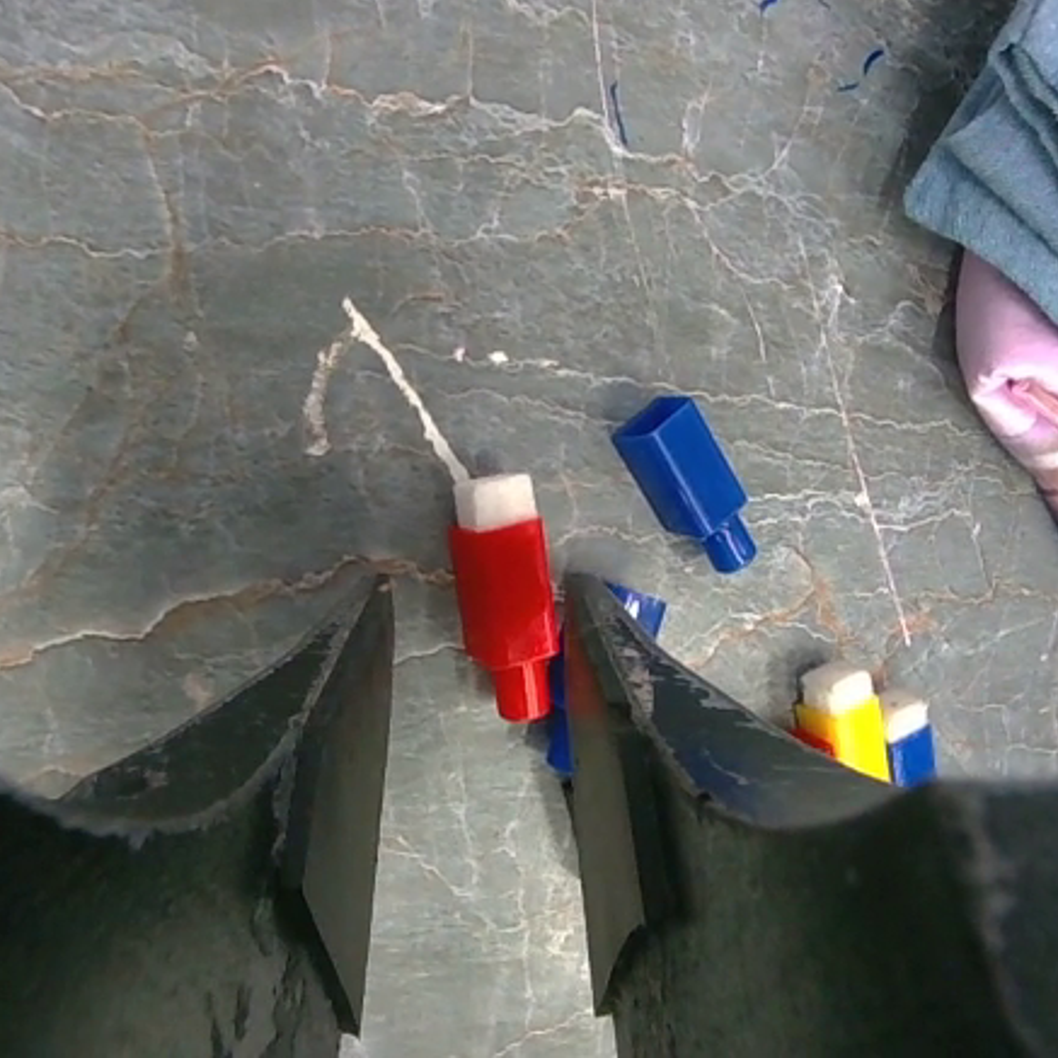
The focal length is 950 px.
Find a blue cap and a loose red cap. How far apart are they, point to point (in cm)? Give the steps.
Blue cap: pixel (683, 478), depth: about 16.5 cm
Loose red cap: pixel (504, 587), depth: about 15.1 cm
Difference across the image: about 3.6 cm
Depth difference = 16.5 - 15.1 = 1.4 cm
Distance = sqrt(difference across the image^2 + depth difference^2) = sqrt(3.6^2 + 1.4^2) = 3.9 cm
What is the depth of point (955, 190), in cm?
18.1
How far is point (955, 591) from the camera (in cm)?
21.2
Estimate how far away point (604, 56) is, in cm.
16.6
